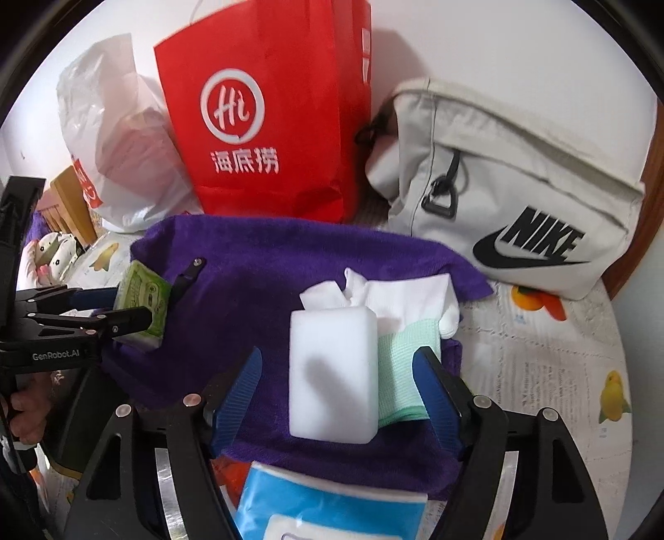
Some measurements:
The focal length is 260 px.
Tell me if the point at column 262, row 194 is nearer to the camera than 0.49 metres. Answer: Yes
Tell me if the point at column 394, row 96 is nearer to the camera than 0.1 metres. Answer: No
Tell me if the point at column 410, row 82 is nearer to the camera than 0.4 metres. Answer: Yes
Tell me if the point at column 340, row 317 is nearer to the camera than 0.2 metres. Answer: Yes
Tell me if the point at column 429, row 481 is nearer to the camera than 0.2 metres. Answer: Yes
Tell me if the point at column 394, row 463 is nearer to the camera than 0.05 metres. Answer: No
